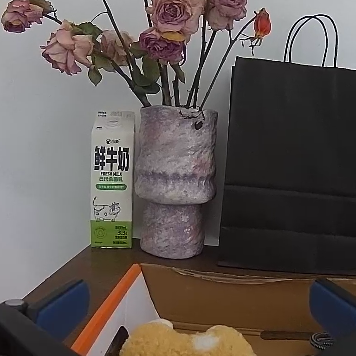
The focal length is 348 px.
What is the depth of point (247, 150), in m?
0.52
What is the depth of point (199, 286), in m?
0.34
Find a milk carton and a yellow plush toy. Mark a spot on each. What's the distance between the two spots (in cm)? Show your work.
Milk carton: at (112, 180), depth ≈ 56.7 cm
Yellow plush toy: at (189, 351), depth ≈ 23.0 cm
Offset in the image plane ≈ 19.4 cm
Depth offset = 56.7 - 23.0 = 33.7 cm
Distance = sqrt(offset in the image plane^2 + depth offset^2) = sqrt(19.4^2 + 33.7^2) = 38.9 cm
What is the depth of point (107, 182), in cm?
56.6
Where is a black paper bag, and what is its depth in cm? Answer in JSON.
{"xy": [305, 168], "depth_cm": 51.4}
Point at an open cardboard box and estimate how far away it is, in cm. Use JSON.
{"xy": [230, 291], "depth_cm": 34.3}
